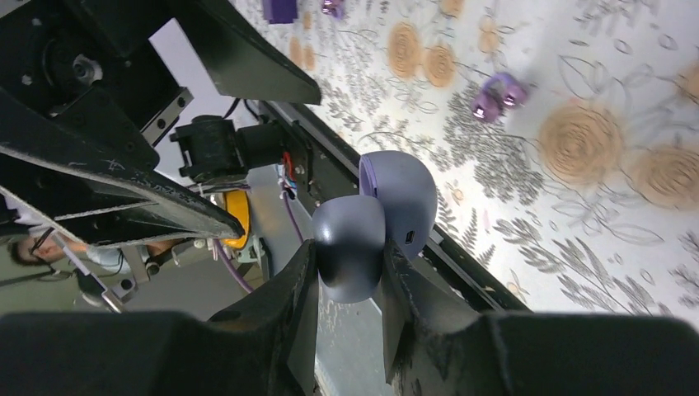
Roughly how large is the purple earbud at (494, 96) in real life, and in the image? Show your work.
True size ≈ 3.1 cm
Edges: (472, 110), (518, 83)
Apparent size = √((518 - 472)² + (110 - 83)²) = 53 px
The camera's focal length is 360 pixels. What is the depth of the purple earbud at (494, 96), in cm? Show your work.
Depth = focal length · true size / apparent size = 360 · 3.1 / 53 = 21.1 cm
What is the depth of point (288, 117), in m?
0.524
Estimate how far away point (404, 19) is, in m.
0.261
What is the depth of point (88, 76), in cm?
17.3
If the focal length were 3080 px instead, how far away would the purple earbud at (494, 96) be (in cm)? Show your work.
Depth = focal length · true size / apparent size = 3080 · 3.1 / 53 = 180.2 cm
